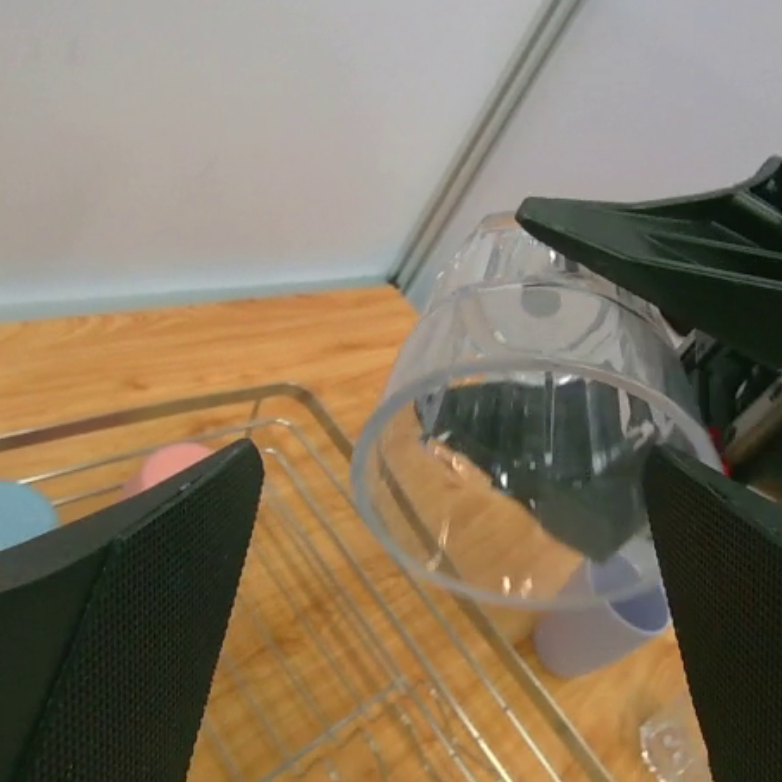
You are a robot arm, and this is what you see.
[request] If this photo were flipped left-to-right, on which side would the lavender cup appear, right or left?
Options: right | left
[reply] left
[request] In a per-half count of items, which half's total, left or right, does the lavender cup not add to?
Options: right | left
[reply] left
